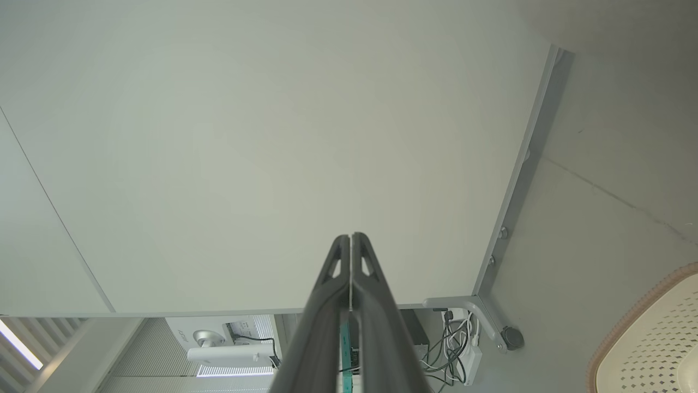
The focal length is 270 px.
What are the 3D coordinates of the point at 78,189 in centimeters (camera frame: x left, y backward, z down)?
(64.8, -61.7, -7.3)

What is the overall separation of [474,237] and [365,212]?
342 mm

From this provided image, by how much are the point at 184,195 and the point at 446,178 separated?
66.1 centimetres

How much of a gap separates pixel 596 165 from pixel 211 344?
1.456 meters

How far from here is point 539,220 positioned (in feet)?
2.306

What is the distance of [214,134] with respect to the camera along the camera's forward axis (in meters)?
0.592

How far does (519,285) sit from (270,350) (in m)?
0.996

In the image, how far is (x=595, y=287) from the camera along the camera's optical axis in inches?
21.40

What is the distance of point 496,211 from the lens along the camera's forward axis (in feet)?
2.457

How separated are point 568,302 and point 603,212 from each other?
226 mm

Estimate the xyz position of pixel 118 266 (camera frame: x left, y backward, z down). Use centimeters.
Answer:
(65.3, -73.7, 13.1)

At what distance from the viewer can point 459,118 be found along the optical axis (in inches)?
24.21

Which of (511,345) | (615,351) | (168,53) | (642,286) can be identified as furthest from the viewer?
(511,345)

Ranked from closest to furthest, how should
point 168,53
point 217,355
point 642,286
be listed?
point 642,286
point 168,53
point 217,355

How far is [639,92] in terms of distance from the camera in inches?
17.57

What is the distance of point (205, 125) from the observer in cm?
58.1

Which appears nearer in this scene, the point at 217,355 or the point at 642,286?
the point at 642,286

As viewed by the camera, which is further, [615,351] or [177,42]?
[177,42]

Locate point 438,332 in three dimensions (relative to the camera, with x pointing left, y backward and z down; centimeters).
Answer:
(-47.7, -143.5, 61.0)

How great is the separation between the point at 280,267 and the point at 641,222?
2.660 feet

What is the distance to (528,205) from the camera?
0.743m

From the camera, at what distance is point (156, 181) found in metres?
0.631

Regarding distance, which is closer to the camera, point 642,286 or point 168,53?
point 642,286
